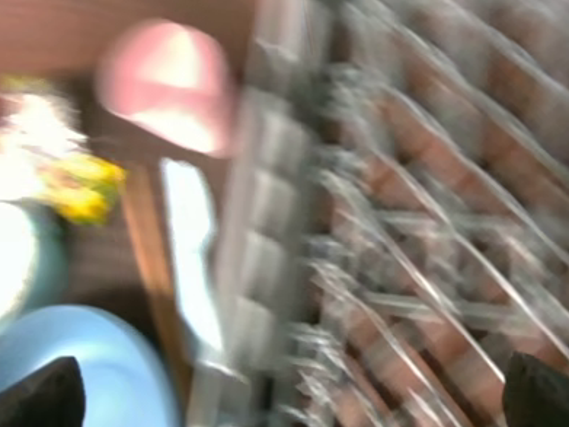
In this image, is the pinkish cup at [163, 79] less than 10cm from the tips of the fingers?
Nope.

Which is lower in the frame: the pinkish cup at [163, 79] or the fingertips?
The fingertips.

